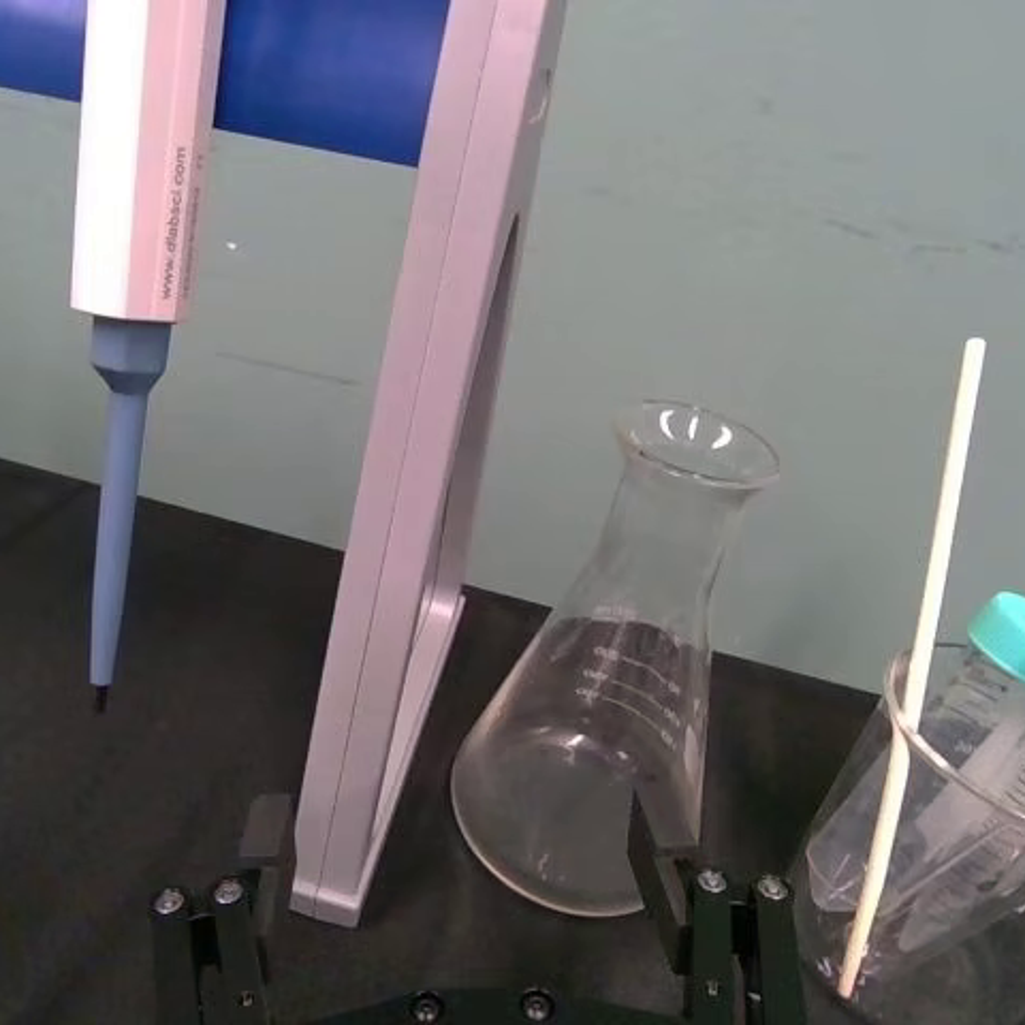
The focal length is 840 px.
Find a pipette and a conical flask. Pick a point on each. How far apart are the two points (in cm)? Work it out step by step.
Pipette: pixel (150, 80), depth: about 17.2 cm
Conical flask: pixel (596, 716), depth: about 22.8 cm
Offset across the image: about 17.7 cm
Depth offset = 22.8 - 17.2 = 5.6 cm
Distance = sqrt(offset across the image^2 + depth offset^2) = sqrt(17.7^2 + 5.6^2) = 18.6 cm
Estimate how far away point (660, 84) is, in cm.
49.6
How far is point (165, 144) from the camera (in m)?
0.179
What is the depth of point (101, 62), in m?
0.170
